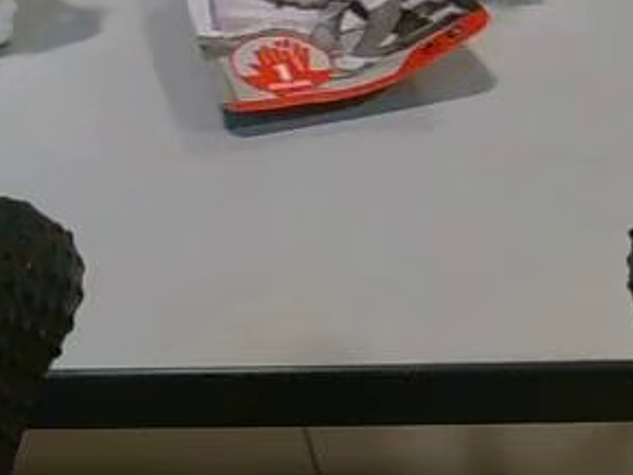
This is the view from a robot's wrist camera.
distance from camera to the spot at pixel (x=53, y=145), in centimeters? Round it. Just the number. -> 22
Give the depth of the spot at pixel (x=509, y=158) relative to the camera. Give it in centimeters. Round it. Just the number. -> 21
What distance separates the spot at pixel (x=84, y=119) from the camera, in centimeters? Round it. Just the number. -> 22
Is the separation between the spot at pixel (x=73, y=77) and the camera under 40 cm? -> yep
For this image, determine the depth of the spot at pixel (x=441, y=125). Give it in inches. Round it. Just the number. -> 9
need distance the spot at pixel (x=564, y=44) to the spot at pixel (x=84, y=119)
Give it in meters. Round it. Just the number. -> 0.13
